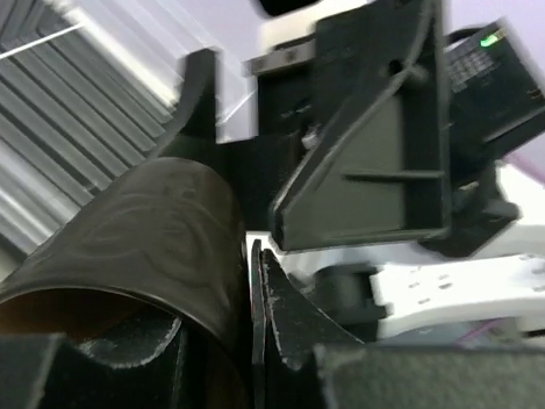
What depth would a depth sensor at the camera report for point (393, 126)?
A. 4.1 centimetres B. 2.0 centimetres C. 8.5 centimetres D. 17.5 centimetres
Answer:
D. 17.5 centimetres
please estimate depth for point (21, 192)
A. 38.6 centimetres B. 78.4 centimetres C. 19.0 centimetres
Answer:
A. 38.6 centimetres
Which is at less depth: point (101, 271) or point (199, 85)?
A. point (101, 271) B. point (199, 85)
Answer:
A. point (101, 271)
